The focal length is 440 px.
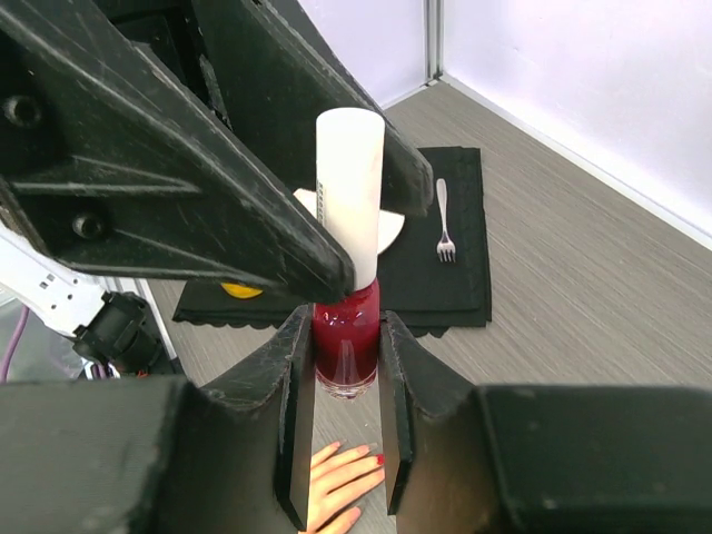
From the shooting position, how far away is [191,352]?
2.061 ft

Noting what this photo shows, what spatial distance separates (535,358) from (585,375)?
0.195ft

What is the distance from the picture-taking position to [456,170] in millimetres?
748

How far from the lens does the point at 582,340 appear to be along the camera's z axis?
1.815ft

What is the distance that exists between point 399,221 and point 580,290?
0.277 meters

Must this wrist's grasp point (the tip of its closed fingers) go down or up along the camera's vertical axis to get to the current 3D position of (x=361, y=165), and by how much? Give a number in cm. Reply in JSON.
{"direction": "up", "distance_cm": 3.9}

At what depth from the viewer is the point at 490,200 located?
0.711 meters

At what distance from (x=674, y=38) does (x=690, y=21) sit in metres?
0.023

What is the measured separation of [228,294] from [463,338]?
35.2 cm

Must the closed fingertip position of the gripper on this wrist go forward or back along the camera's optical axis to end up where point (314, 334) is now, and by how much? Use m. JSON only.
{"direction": "back", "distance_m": 0.025}

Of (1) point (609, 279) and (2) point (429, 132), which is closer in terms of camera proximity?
(1) point (609, 279)

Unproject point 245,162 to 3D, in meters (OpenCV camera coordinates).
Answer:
(-0.023, -0.021, 0.090)

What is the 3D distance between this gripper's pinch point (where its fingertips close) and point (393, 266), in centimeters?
50.6

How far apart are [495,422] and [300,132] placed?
0.106 meters

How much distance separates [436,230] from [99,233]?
596 mm

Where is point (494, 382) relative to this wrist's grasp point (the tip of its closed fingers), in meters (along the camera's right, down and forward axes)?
(0.173, 0.126, 0.390)

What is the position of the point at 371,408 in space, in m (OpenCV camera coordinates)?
(0.017, 0.178, 0.544)

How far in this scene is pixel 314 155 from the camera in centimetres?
12.9

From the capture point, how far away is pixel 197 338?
0.639 metres

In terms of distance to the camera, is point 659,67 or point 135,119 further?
point 659,67

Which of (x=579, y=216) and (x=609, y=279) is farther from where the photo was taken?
(x=579, y=216)

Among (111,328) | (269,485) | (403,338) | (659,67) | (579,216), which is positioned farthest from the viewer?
(579,216)

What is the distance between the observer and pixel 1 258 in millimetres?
425

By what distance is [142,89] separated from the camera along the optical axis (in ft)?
0.278

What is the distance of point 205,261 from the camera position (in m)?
0.108

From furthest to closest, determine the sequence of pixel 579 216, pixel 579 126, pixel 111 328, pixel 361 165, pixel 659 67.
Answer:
pixel 579 126 > pixel 579 216 > pixel 659 67 > pixel 111 328 > pixel 361 165

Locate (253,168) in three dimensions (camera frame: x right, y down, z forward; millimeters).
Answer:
(-22, -20, 90)
